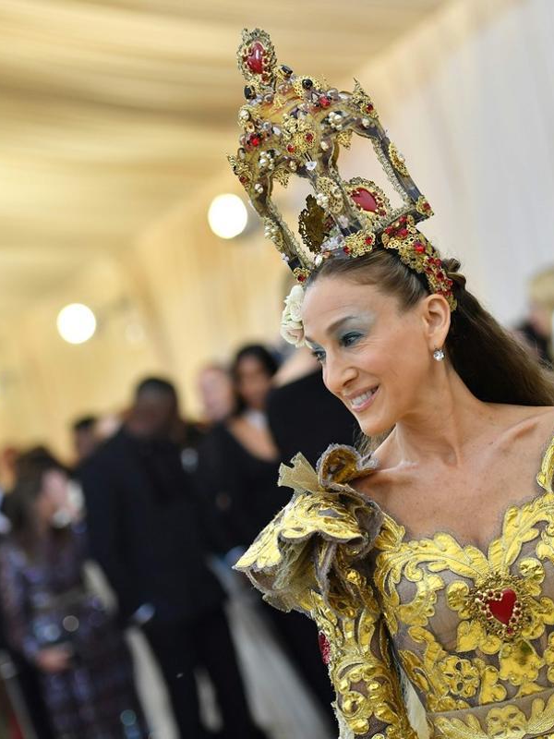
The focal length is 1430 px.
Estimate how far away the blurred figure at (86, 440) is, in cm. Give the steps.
Edge pixels: (78, 418), (84, 462)
Physical span ≈ 28.1 cm
Span in pixels = sqrt((84 - 78)^2 + (462 - 418)^2) = 44 px
Distance = focal length * physical span / span in pixels = 1430 * 28.1 / 44 = 913.2 cm
